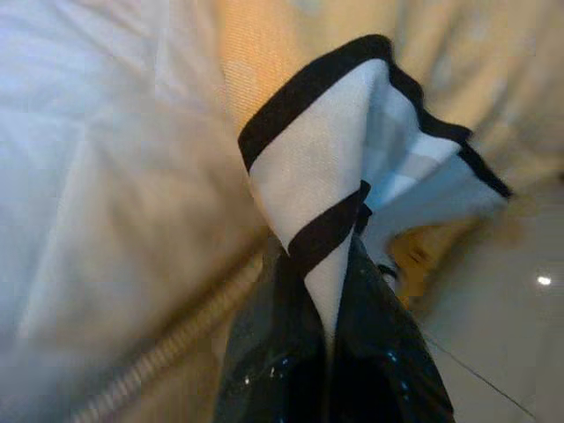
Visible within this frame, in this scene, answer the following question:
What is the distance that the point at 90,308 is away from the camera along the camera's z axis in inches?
4.93

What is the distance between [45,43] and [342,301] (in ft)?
0.51

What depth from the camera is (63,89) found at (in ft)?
0.44

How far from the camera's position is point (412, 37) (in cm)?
9.3

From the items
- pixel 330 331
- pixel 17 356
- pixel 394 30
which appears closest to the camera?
pixel 330 331

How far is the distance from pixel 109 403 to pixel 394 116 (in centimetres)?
14.8

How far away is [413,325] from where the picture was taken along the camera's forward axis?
63 mm

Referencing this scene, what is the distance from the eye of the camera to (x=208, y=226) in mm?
147

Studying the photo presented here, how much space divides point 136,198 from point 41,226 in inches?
1.20

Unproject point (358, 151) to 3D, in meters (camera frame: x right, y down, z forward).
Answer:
(0.014, -0.011, 0.068)

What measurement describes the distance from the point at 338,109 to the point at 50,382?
13.2 centimetres

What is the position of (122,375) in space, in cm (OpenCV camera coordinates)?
(-6.4, 6.5, 14.1)

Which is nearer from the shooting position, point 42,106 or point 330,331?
point 330,331

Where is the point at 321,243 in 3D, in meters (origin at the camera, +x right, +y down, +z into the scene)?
(0.006, 0.006, 0.063)

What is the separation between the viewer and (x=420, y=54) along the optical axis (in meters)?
0.10

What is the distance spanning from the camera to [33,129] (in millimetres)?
125

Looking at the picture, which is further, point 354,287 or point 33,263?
point 33,263

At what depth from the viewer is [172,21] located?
6.26 inches

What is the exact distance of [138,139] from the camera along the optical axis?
134 mm

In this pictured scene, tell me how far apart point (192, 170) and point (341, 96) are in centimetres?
8.9

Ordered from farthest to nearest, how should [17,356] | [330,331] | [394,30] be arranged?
[17,356], [394,30], [330,331]

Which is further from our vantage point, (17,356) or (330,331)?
(17,356)

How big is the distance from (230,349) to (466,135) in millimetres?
100
